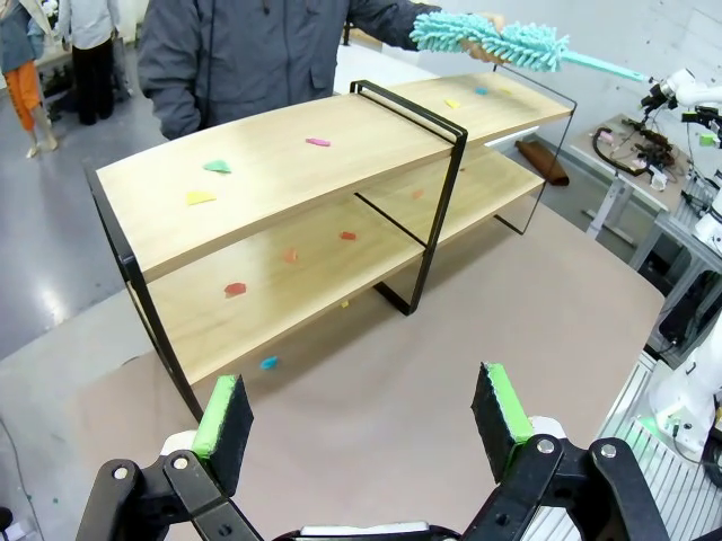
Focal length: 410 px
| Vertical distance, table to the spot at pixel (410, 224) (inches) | 6.3 |
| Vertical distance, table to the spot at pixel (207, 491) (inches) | 18.6 |
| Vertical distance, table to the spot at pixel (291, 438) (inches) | 0.0 |
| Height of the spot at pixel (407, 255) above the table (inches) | 6.3 |
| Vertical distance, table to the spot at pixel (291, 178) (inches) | 13.4 |
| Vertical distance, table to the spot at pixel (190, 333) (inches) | 6.4 |
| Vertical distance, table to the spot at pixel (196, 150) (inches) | 13.4 |
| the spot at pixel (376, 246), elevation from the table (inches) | 6.3 |
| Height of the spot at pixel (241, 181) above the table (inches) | 13.4 |
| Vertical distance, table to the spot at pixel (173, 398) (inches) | 0.0 |
